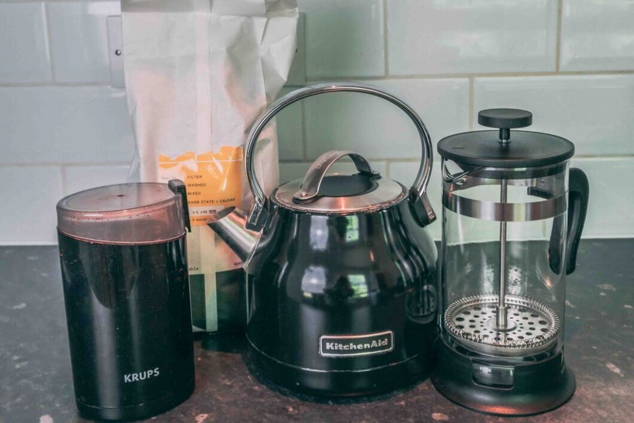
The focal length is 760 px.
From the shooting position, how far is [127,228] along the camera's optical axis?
2.13 ft

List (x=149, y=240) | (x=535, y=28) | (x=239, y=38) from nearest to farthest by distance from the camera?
(x=149, y=240)
(x=239, y=38)
(x=535, y=28)

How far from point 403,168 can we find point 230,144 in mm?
325

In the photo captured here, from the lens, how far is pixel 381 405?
0.72m

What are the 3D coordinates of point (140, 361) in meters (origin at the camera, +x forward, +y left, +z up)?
(0.68, 0.16, -0.14)

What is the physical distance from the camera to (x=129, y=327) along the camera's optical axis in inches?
26.4

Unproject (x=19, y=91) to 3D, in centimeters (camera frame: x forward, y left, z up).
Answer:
(106, 42, 17)

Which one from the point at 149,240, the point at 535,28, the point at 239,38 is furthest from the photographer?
the point at 535,28

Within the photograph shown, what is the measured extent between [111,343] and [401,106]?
1.17ft

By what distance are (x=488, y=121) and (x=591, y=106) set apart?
0.43 m

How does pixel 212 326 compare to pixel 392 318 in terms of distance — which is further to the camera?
pixel 212 326

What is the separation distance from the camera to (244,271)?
2.68ft

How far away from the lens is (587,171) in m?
1.06

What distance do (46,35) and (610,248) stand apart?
84 cm

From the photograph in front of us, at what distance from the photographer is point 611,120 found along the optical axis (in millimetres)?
1033

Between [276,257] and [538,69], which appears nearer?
[276,257]

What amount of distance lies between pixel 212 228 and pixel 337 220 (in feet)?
0.55

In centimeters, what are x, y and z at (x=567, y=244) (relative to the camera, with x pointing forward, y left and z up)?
(79, -26, -3)

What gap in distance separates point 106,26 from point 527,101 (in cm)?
58

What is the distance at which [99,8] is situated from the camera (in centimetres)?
101

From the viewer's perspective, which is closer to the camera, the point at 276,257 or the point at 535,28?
the point at 276,257

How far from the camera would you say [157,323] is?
685 mm

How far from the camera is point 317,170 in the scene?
28.8 inches
